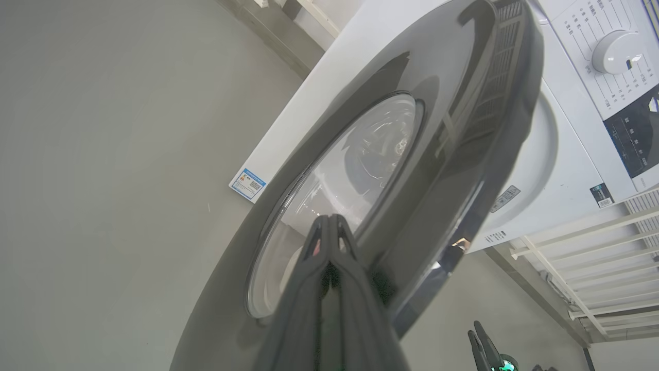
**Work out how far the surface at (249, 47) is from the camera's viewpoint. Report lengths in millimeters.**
In this image, the depth of the surface at (249, 47) is roughly 1168 mm.

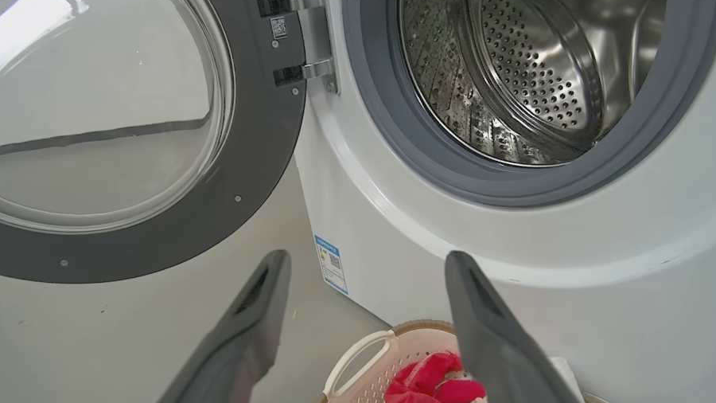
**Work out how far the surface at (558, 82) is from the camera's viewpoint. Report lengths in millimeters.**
In this image, the depth of the surface at (558, 82) is roughly 689 mm.

